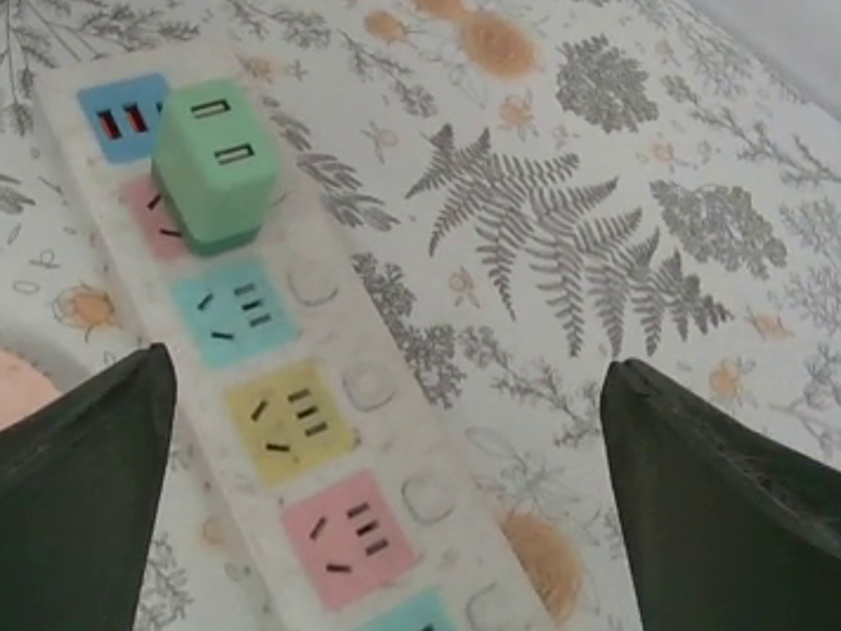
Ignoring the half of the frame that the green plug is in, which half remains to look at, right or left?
Right.
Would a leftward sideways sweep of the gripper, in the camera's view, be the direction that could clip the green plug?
Yes.
